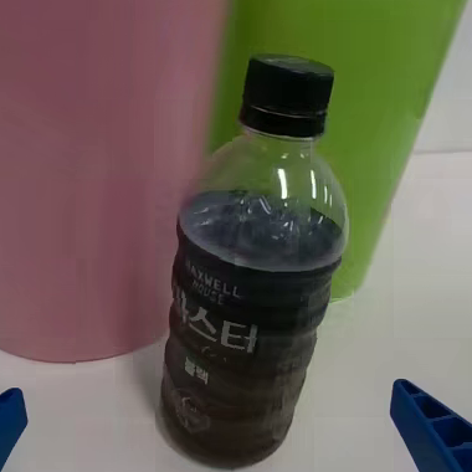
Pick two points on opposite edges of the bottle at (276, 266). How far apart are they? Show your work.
Real size ≈ 6.1 cm
Edges: (178, 238), (330, 282)
Apparent size = √((330 − 178)² + (282 − 238)²) = 158 px
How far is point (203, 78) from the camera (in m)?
0.24
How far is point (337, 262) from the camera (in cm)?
18.7
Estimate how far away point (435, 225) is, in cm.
51.0
